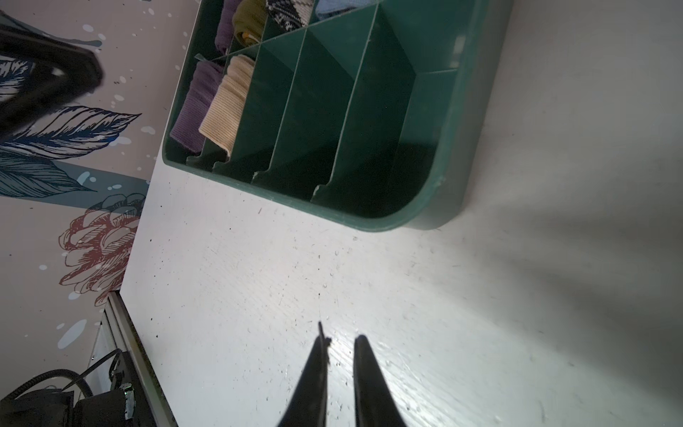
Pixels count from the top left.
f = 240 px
Within 3.9 cm, is the end effector aimed at the dark green plastic divider tray @ (364, 113)? True or false?

False.

Which horizontal and vertical shift centers the end effector on the purple sock @ (207, 76)? Report lengths in centimetres. Digits only. Positive means right and up.

-13, 9

How far must you still advance to be level with the purple sock @ (207, 76)? Report lengths in centimetres. Digits only.

22

Range to the dark green plastic divider tray @ (364, 113)? Report lengths in centimetres. Digits only.

15

